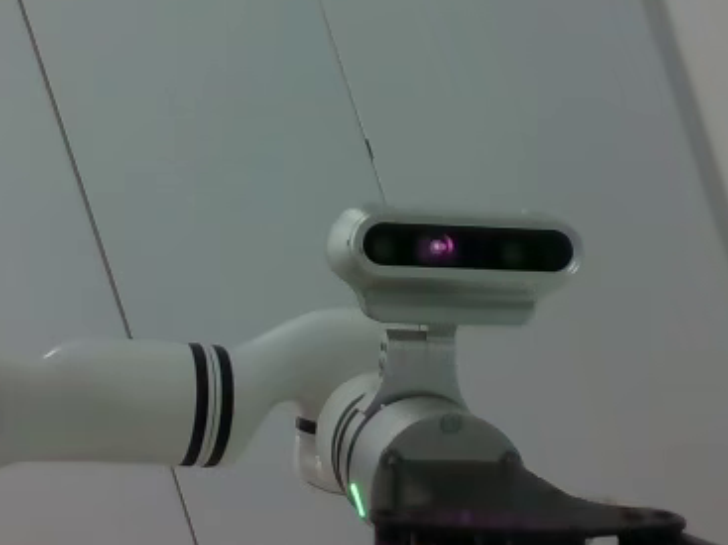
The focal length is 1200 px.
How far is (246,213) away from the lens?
159.9 cm

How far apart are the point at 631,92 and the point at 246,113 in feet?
1.632

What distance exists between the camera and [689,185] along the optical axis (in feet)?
5.078

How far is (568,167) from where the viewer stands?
155.5 cm

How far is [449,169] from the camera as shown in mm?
1567

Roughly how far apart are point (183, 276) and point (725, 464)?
73.7cm

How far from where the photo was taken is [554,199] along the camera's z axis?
5.120 ft

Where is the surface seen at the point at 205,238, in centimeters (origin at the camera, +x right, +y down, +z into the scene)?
(-21.4, -4.5, 160.8)

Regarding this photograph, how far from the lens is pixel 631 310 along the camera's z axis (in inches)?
61.61

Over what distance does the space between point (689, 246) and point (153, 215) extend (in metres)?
0.699

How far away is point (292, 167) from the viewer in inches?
62.44

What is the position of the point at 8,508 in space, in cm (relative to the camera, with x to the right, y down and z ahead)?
(-48.3, 32.0, 164.0)

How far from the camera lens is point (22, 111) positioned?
1602 millimetres

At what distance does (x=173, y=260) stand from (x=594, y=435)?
1.954 feet

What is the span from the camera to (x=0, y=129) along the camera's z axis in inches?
63.24

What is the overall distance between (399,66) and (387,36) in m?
0.042

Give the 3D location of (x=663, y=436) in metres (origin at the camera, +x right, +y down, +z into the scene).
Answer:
(0.379, 0.208, 1.577)

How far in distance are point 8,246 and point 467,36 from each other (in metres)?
0.680
